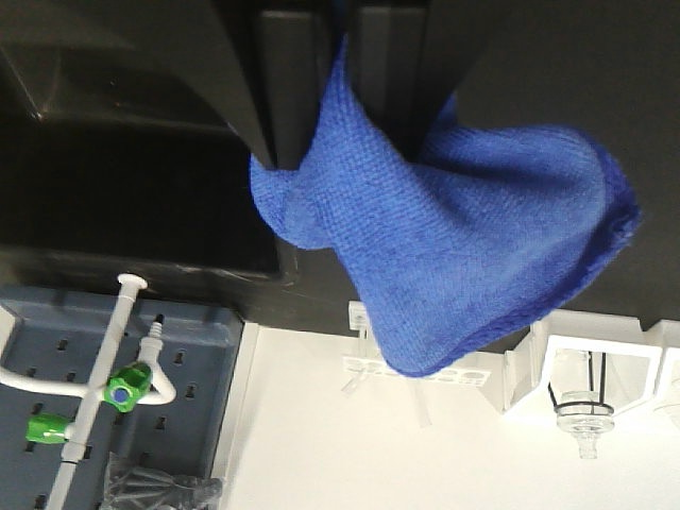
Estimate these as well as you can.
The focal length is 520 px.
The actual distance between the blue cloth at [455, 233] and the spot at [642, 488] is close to 93.2 cm.
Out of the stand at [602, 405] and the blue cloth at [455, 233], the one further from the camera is the stand.
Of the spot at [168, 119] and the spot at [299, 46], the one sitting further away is the spot at [168, 119].
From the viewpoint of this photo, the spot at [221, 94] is 8.6 cm away.
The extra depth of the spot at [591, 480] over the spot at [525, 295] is 71.3 cm.
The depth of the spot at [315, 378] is 92.8 cm.
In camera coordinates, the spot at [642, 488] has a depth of 84.3 cm.
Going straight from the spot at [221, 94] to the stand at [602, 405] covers 79.7 cm.
